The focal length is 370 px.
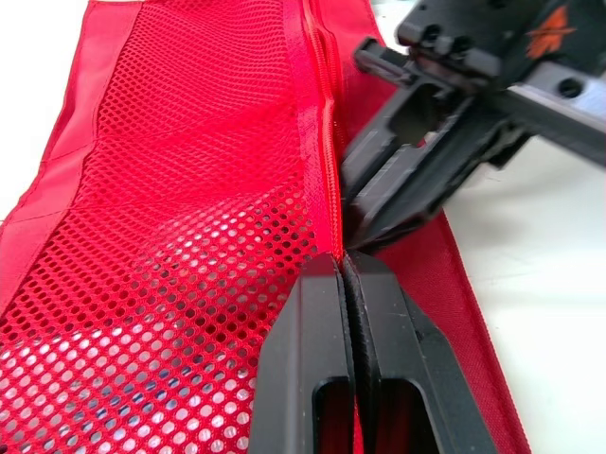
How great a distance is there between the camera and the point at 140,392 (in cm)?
10.9

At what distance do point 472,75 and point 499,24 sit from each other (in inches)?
0.53

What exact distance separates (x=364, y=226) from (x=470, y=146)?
0.04m

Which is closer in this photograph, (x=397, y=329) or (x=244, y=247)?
(x=397, y=329)

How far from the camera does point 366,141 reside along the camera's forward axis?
12.2 centimetres

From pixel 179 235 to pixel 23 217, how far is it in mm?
82

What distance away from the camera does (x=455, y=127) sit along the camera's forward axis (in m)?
0.11

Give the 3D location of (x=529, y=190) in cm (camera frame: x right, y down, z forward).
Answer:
(9.4, -1.6, 15.4)

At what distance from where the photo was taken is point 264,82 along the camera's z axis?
6.96 inches

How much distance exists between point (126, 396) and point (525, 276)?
0.14 metres

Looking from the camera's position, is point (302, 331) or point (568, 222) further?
point (568, 222)

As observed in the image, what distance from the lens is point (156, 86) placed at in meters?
0.20

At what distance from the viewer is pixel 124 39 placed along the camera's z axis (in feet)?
0.73

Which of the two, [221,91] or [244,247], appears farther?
[221,91]

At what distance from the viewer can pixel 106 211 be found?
0.16m

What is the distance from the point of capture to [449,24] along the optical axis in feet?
0.34

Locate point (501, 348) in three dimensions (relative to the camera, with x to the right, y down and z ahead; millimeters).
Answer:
(65, 39, 122)

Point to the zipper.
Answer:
(327, 142)
